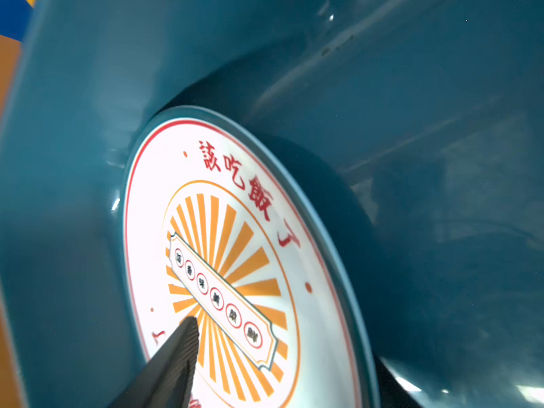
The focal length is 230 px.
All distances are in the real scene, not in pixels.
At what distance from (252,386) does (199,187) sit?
0.093m

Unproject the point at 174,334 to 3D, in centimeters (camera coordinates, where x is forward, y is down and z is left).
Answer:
(8.1, 4.3, 3.5)

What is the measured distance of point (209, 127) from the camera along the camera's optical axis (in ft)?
0.296

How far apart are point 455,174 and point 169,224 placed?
0.141 meters

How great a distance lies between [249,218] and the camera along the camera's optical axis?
9.4 centimetres

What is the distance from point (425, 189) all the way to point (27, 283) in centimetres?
21.6

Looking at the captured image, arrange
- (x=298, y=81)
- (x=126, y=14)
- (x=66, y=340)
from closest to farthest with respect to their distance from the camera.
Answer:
(x=126, y=14)
(x=298, y=81)
(x=66, y=340)

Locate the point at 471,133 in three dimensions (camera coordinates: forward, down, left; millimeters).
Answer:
(72, -20, -61)

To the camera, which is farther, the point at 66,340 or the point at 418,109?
the point at 66,340

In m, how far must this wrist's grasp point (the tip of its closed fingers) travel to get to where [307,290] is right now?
0.031

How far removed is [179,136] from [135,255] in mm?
102

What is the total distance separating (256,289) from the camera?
101mm

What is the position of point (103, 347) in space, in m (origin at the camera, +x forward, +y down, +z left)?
(0.158, 0.094, 0.117)

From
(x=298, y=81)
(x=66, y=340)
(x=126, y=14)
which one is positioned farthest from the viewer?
(x=66, y=340)

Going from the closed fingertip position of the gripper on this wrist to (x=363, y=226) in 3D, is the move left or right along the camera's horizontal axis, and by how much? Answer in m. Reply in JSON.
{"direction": "right", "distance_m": 0.041}

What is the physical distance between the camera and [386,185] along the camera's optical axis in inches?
3.39

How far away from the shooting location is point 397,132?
3.19 inches

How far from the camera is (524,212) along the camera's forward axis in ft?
0.231

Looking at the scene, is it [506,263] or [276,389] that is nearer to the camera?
[506,263]

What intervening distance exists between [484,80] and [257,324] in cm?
11.5

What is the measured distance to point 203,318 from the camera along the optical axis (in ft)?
0.433

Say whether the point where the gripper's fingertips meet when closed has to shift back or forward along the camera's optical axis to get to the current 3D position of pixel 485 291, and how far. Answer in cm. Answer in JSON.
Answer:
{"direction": "back", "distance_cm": 1.8}

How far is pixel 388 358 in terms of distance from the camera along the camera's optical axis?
95 mm

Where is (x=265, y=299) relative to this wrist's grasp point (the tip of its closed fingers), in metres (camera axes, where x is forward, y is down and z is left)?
(0.002, -0.010, -0.001)

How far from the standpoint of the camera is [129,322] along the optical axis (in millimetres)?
173

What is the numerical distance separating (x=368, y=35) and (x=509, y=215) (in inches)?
2.72
